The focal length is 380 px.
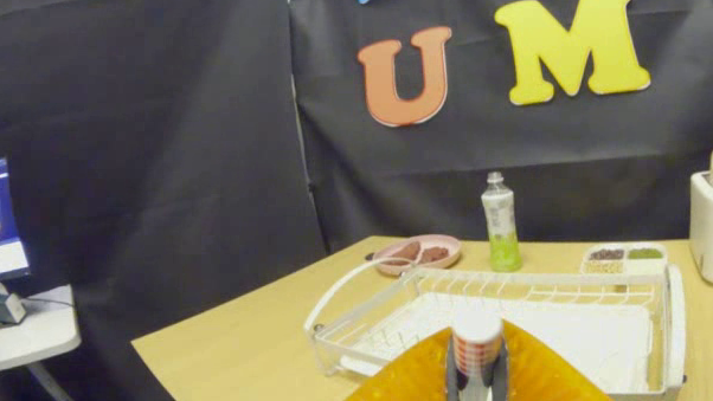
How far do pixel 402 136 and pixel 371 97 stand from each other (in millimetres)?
181

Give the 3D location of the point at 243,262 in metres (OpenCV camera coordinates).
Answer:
(-0.381, 0.226, 1.199)

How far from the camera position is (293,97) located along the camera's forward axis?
1322 mm

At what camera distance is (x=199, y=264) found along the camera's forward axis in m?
1.11

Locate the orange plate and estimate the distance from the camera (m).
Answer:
(406, 394), 0.095 m

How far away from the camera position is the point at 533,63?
0.83 m

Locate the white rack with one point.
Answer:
(496, 317)

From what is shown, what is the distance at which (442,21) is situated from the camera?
3.153 feet

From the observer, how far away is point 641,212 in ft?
2.36

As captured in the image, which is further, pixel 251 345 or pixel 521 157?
pixel 521 157

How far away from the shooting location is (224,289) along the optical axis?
1.15 metres

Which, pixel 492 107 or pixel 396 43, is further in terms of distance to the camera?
pixel 396 43

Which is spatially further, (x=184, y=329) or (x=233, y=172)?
(x=233, y=172)

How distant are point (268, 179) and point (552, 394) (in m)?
1.24

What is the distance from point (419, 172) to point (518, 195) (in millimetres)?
301

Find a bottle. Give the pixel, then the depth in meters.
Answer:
[501,222], 0.694 meters

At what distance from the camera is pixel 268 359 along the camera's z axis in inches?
20.88

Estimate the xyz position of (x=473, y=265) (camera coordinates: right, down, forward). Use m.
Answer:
(0.241, 0.161, 0.775)

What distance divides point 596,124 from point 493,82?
0.989 ft

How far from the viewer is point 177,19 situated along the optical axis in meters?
1.03
